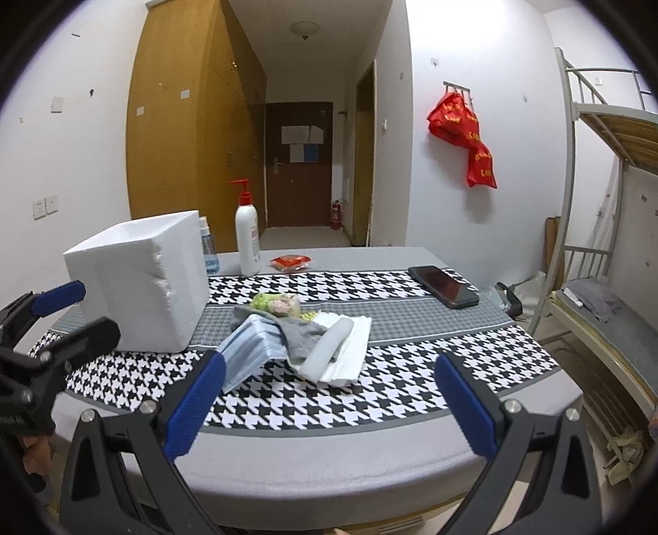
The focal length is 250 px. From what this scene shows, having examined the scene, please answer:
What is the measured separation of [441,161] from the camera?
4.191ft

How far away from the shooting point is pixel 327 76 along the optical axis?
9.871 feet

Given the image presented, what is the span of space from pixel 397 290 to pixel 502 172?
155.4 cm

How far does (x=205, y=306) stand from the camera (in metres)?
0.393

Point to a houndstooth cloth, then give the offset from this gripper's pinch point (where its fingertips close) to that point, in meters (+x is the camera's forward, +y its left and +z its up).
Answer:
[411,395], offset (0.113, -0.087, -0.088)

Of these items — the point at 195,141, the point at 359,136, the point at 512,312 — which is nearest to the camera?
the point at 195,141

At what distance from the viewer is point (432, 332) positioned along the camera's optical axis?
344mm

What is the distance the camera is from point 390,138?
1.561 meters

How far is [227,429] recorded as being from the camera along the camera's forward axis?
19.8cm

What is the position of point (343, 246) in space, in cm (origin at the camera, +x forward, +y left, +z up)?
(313.8, -17.0, 41.8)

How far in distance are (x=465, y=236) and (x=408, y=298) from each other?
1.343 meters

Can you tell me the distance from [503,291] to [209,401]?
74.35 inches

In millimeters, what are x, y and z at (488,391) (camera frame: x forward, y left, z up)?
(72, -58, -41)

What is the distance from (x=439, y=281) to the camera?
1.545 ft

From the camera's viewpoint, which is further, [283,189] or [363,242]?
[283,189]

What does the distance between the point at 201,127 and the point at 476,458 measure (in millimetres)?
1821

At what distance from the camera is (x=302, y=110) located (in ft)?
10.664

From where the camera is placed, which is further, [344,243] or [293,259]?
[344,243]
